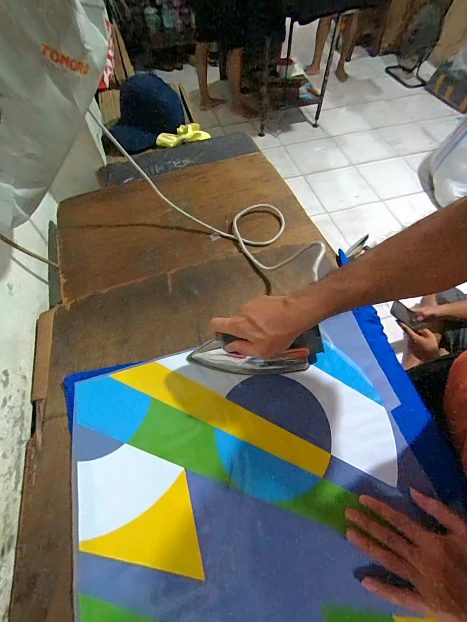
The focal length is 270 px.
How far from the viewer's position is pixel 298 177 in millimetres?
2001

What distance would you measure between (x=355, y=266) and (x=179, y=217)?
45.0 cm

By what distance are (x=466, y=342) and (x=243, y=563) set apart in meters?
1.356

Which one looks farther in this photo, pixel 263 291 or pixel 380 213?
pixel 380 213

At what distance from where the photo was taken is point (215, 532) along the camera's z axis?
1.233ft

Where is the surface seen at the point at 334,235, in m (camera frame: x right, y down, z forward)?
(0.656, -0.487, 1.756)

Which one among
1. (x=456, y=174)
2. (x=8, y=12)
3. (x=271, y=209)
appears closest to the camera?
(x=8, y=12)

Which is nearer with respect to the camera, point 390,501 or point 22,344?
point 390,501

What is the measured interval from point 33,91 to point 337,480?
0.612 metres

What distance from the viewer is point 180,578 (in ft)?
1.150

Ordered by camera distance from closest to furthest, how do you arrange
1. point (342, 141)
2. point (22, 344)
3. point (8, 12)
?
1. point (8, 12)
2. point (22, 344)
3. point (342, 141)

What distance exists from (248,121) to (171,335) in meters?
2.455

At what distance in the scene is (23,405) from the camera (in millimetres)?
455

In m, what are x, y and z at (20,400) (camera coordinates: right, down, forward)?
(-0.353, 0.148, 0.450)

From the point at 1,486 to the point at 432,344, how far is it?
50.30 inches

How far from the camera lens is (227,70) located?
2.104 m

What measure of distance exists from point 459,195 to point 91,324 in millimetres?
2280

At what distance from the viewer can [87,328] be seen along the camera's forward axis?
52.7 cm

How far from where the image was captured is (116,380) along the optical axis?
47.7 cm

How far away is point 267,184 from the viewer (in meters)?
0.695

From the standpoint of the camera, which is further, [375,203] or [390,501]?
[375,203]

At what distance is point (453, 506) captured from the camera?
14.63 inches

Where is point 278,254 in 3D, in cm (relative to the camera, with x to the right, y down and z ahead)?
(10.1, -12.6, 60.2)
